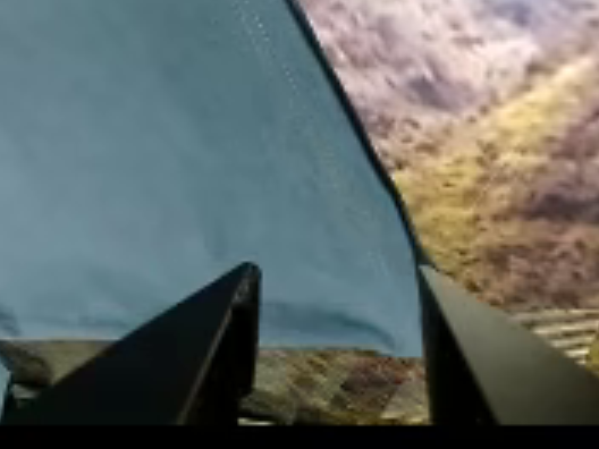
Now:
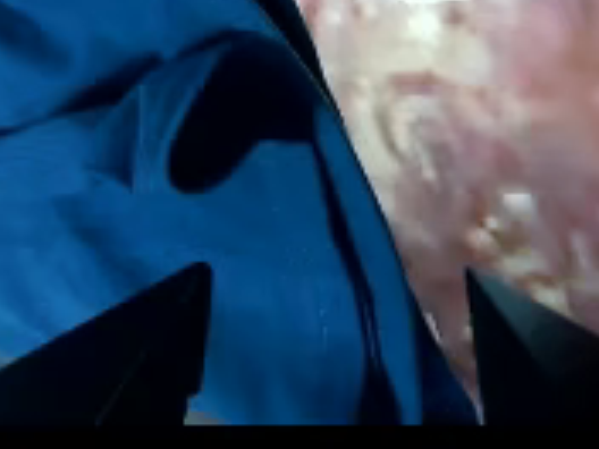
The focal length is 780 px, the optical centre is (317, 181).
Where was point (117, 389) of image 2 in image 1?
on the gripper
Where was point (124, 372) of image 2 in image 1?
on the gripper
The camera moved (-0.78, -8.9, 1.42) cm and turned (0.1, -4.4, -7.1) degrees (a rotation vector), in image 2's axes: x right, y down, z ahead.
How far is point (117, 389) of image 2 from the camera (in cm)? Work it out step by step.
Match in image 1: it moves with the camera, so can't triangulate
Depth ≈ 11.5 cm
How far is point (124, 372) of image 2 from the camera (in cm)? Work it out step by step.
Match in image 1: it moves with the camera, so can't triangulate
Depth ≈ 11.7 cm
